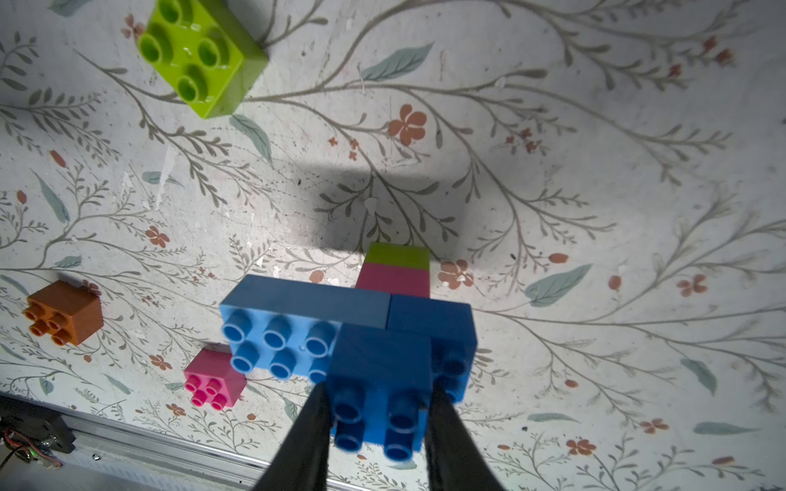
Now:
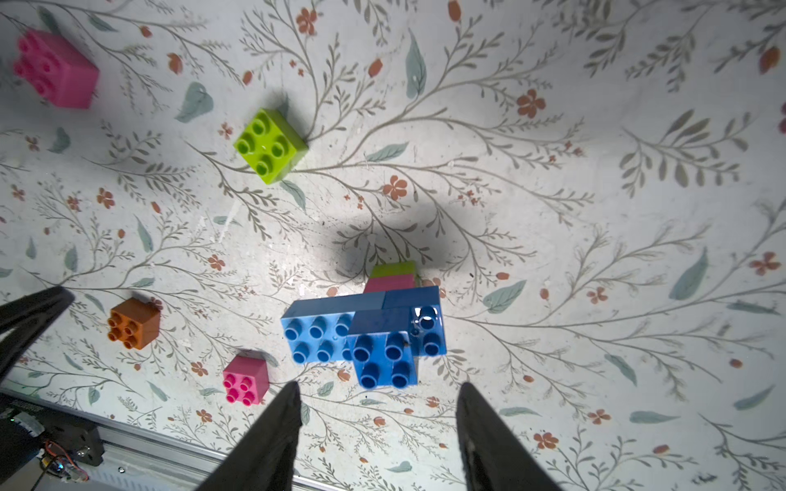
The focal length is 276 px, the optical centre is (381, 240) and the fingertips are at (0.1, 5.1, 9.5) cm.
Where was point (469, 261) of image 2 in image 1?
[512, 237]
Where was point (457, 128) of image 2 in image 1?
[518, 16]
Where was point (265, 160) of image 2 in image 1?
[193, 75]
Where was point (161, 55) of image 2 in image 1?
out of view
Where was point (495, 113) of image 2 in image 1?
out of view
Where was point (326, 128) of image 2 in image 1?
[295, 20]
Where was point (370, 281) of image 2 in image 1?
[366, 268]
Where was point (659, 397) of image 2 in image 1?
[741, 408]
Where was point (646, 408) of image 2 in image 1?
[718, 420]
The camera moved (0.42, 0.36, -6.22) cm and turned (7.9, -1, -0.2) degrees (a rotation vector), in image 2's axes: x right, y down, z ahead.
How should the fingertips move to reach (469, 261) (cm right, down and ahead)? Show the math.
Same point in image 1: (512, 237)
Lens distortion: small
Corrected for the turn = (512, 237) rotated by (-7.9, 1, 0.2) degrees = (519, 276)
Disparity in x = 519 − 469 = 50 px
Pixels from centre = 519 − 381 = 138 px
Depth = (focal length × move right − pixels from centre × move ahead) / disparity = (276 × 0.42 − 138 × (-6.22)) / 50 = (115.92 − (-858.36)) / 50 = 974.28 / 50 = 19.5 cm
Right of the camera = (x − centre x) × depth / focal length = (469 − 381) × 19.5 / 276 = 6.2 cm
Down from the camera = (y − centre y) × depth / focal length = (261 − 240) × 19.5 / 276 = 1.5 cm
From the fingertips = (right, down, depth) − fingertips = (6.2, 1.5, 19.5) − (0.1, 5.1, 9.5) = (6.1, -3.6, 10.0) cm
Between the fingers? no
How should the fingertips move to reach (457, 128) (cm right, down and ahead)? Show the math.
Same point in image 1: (518, 16)
Lens distortion: small
Corrected for the turn = (518, 16) rotated by (-7.9, 1, 0.2) degrees = (512, 72)
Disparity in y = 72 − 128 = -56 px
Pixels from centre = 72 − 240 = -168 px
Depth = (focal length × move down − pixels from centre × move ahead) / disparity = (276 × 0.36 − (-168) × (-6.22)) / (-56) = (99.36 − 1044.96) / (-56) = -945.6 / (-56) = 16.9 cm
Right of the camera ≈ 4.7 cm
Down from the camera ≈ -6.4 cm
From the fingertips = (right, down, depth) − fingertips = (4.7, -6.4, 16.9) − (0.1, 5.1, 9.5) = (4.6, -11.5, 7.4) cm
Between the fingers? no
